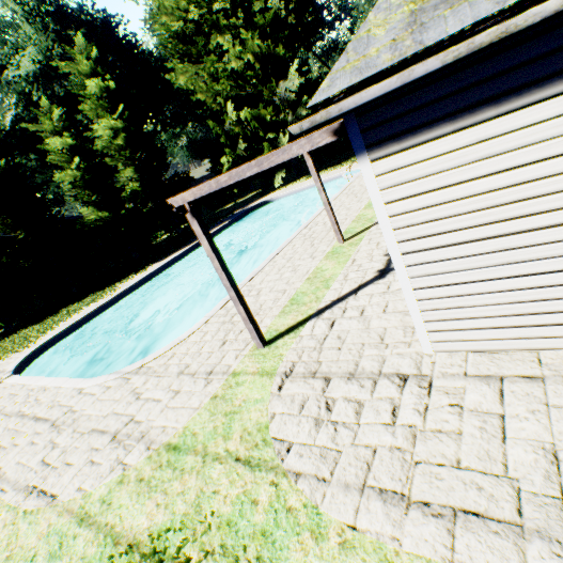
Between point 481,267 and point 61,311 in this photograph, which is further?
point 61,311

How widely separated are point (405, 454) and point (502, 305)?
1981 millimetres

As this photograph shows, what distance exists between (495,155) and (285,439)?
13.0 feet

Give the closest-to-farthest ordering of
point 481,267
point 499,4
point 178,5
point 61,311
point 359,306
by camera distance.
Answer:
1. point 499,4
2. point 481,267
3. point 359,306
4. point 61,311
5. point 178,5

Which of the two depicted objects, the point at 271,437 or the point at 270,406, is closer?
the point at 271,437

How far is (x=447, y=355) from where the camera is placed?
4.47m

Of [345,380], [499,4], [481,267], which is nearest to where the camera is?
[499,4]

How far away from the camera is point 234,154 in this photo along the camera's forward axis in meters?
31.7

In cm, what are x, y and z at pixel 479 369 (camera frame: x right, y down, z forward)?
(236, 104, 406)

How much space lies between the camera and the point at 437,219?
3.69 m

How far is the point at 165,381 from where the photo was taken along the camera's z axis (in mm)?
7166

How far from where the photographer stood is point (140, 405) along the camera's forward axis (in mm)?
6744

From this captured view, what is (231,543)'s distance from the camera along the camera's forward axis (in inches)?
140

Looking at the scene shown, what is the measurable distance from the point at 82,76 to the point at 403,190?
32290 millimetres

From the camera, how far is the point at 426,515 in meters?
2.98

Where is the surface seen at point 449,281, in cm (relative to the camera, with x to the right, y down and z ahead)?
(199, -1, 399)

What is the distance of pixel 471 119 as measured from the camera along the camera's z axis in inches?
121

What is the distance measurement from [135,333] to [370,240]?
1388 cm

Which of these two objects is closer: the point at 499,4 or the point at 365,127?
the point at 499,4

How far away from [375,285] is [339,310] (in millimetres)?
961

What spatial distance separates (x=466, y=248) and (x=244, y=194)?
38698 millimetres

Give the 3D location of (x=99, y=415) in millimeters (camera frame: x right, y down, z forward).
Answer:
(-3631, 2662, 7099)

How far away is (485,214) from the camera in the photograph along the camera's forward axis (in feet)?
11.3
